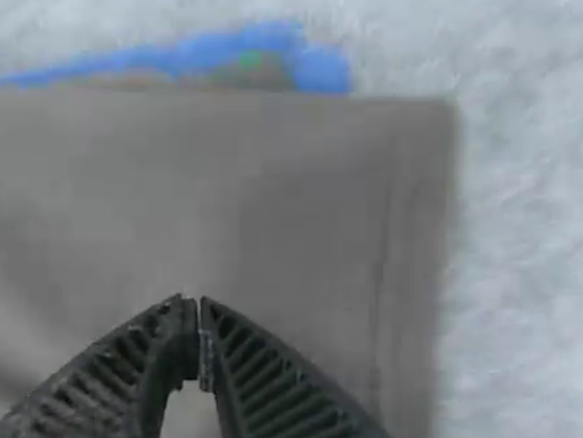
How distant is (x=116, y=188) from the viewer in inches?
6.62

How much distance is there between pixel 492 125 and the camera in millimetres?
201

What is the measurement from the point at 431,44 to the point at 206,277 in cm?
10.0

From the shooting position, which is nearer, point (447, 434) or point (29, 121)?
point (29, 121)

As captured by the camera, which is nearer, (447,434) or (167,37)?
(167,37)

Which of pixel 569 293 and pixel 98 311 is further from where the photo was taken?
pixel 569 293

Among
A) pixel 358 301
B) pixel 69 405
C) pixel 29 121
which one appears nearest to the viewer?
pixel 69 405

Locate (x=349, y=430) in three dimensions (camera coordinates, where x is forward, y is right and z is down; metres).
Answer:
(0.093, 0.009, 0.033)

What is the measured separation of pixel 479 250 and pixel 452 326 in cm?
2.6

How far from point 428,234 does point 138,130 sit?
9.8cm

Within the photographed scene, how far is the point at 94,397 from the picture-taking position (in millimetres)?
97

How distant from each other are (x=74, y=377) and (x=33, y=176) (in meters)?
0.082

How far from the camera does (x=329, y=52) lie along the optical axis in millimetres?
186

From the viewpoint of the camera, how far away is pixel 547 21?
0.665ft

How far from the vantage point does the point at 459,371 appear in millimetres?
206

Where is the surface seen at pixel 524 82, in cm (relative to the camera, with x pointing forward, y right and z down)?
(20.3, 7.4, -4.3)

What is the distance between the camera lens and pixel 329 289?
0.189 metres

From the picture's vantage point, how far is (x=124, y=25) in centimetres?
17.0

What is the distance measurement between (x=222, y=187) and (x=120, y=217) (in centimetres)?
3.1

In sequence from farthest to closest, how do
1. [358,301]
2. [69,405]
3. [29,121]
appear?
[358,301]
[29,121]
[69,405]

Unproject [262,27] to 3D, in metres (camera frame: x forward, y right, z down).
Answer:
(0.180, -0.009, -0.057)

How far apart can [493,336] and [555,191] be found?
0.052 metres

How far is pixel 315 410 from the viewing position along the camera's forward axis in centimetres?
9.9
